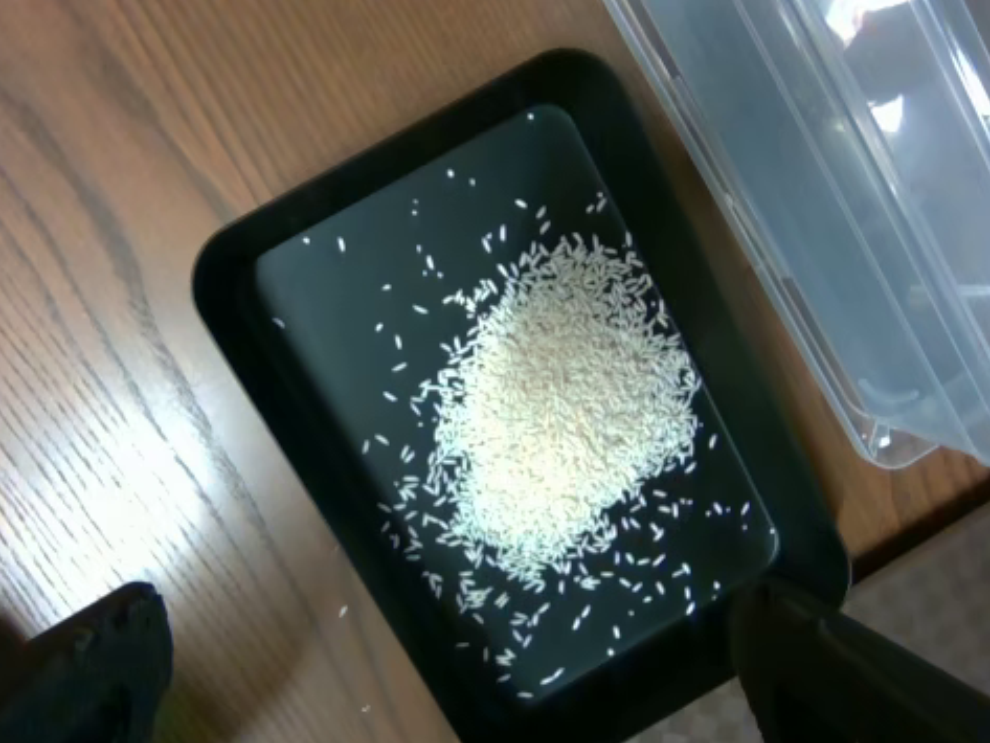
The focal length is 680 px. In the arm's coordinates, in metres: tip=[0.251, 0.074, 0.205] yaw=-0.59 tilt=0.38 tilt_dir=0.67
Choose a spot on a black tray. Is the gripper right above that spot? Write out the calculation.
Black tray: at (547, 122)
Spot straight below the gripper: (386, 402)
Offset right in the picture ≈ 0.070 m
Offset up in the picture ≈ 0.124 m
Picture right, in the arm's axes = (cos(yaw), sin(yaw)) = (cos(-0.59), sin(-0.59)) = (0.831, -0.556)
Picture up, in the arm's axes = (-sin(yaw), cos(yaw)) = (0.556, 0.831)
Move = offset right × picture right + offset up × picture up = 0.070 × (0.831, -0.556) + 0.124 × (0.556, 0.831) = (0.127, 0.064) m
Goal = tip + move = (0.251, 0.074) + (0.127, 0.064) = (0.378, 0.138) m
Length of the move = √(0.127² + 0.064²) = 0.142 m
Lined up (within 0.02 m)? 0.142 ≥ 0.02, so no
